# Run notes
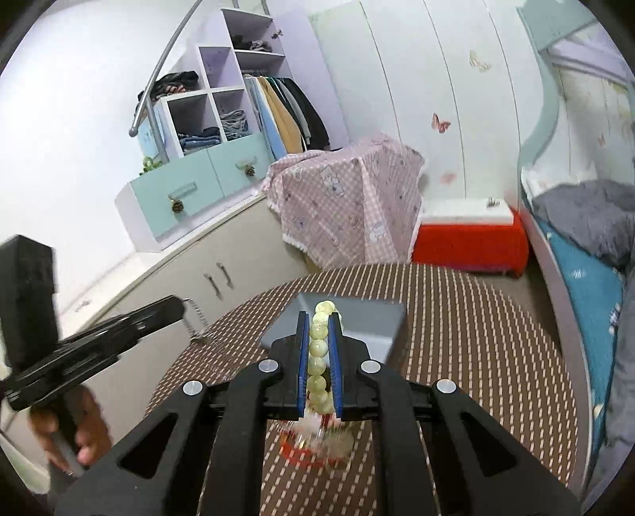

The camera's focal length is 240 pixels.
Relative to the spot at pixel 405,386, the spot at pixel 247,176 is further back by 103.1 cm.
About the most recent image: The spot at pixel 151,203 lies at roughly 73.1 cm from the camera.
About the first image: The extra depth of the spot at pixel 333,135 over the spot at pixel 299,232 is 27.4 cm.
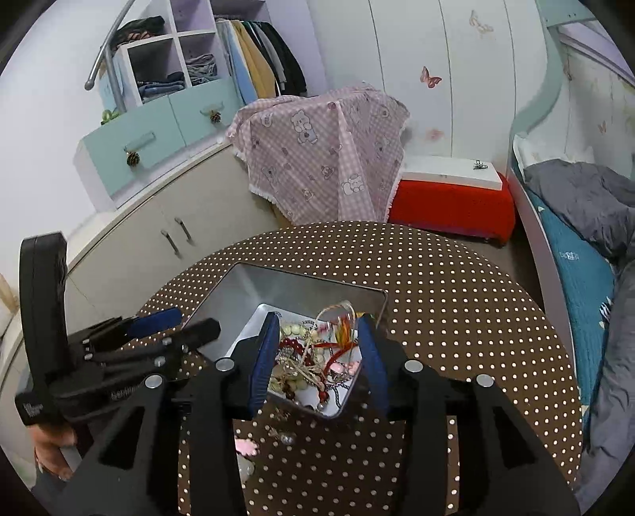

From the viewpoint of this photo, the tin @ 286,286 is 21.5 cm away.
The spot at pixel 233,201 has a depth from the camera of 95.7 cm.
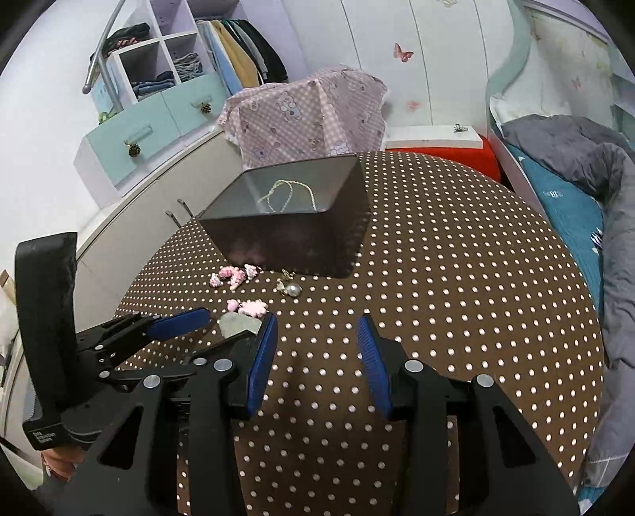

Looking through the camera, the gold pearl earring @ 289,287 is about 20.1 cm away.
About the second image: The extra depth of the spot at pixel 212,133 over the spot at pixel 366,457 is 75.3 cm.
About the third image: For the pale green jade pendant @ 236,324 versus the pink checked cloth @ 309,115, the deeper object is the pink checked cloth.
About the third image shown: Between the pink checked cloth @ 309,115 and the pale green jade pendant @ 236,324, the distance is 87.1 cm.
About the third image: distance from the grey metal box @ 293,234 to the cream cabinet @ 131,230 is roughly 72.8 cm
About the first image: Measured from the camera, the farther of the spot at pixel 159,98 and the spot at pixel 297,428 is the spot at pixel 159,98.
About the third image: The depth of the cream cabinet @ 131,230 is 62.5 cm.
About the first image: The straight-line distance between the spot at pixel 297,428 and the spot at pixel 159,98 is 117.5 cm.
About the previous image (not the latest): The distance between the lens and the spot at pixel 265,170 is 99.4 cm.
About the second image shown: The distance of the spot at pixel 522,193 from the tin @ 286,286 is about 124.7 cm.
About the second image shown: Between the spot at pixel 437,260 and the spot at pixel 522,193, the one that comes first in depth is the spot at pixel 437,260.
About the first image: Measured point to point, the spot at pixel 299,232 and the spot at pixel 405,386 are 113.5 cm apart.
